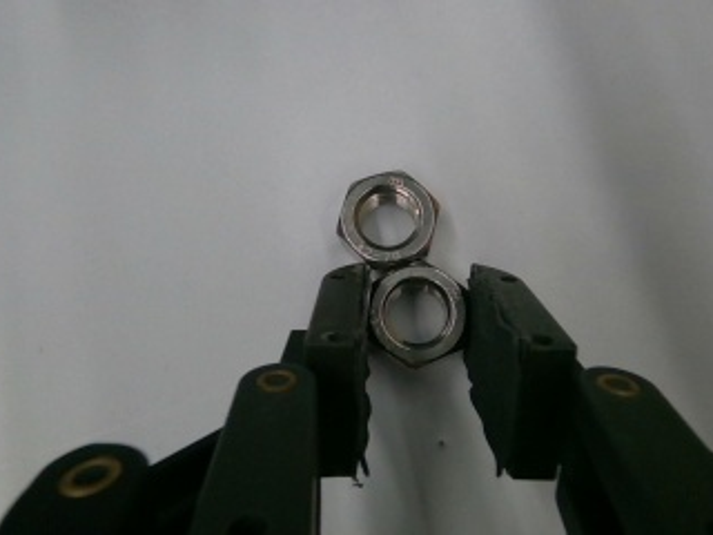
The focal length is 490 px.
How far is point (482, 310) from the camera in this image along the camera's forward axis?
0.084 m

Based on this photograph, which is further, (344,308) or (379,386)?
(379,386)

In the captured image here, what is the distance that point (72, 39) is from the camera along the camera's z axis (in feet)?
0.433

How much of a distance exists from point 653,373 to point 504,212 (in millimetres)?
48

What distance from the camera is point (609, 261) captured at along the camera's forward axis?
109 millimetres

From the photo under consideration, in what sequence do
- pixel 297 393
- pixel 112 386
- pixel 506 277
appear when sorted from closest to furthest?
1. pixel 297 393
2. pixel 506 277
3. pixel 112 386

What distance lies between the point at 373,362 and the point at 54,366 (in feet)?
0.242

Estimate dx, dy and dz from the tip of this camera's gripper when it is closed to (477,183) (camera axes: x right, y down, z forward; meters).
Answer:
(0.017, -0.029, 0.003)

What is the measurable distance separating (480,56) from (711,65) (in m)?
0.057

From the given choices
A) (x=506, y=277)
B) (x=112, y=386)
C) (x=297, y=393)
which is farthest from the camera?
(x=112, y=386)

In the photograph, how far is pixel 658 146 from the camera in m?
0.114

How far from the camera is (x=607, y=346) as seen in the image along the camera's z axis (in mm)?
105

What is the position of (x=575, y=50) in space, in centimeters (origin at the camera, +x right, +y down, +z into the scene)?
(5.6, -5.5, 12.1)

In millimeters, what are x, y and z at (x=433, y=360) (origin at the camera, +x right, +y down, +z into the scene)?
(16, 19, 97)

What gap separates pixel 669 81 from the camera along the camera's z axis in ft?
0.385

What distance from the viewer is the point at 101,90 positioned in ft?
0.420

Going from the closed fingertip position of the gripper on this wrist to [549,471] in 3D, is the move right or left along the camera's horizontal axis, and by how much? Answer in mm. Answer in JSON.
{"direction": "right", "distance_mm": 18}

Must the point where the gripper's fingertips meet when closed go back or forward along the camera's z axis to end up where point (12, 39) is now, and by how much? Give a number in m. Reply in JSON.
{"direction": "forward", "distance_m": 0.021}

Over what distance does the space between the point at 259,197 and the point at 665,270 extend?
9.6cm

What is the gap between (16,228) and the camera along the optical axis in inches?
4.76

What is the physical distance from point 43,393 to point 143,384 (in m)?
0.024

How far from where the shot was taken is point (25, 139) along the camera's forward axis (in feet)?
0.414

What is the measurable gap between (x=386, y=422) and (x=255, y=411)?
50 millimetres

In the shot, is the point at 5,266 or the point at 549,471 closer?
the point at 549,471

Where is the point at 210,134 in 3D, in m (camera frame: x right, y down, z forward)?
(-0.037, -0.033, 0.123)

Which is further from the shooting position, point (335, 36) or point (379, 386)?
point (335, 36)

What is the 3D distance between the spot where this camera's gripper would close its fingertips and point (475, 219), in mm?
26
